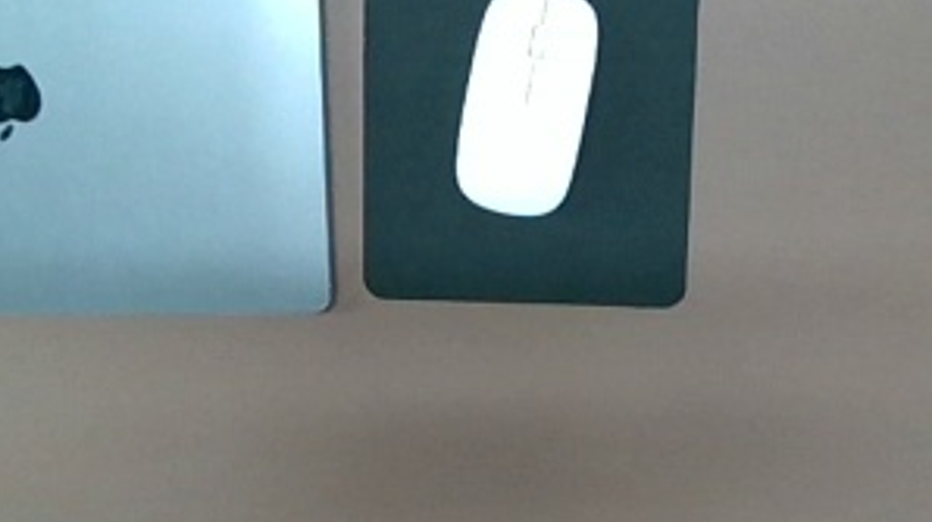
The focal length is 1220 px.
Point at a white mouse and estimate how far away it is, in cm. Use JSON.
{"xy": [539, 32], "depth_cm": 58.8}
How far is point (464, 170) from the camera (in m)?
0.598
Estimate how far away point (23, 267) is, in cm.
61.4
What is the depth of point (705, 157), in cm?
60.3
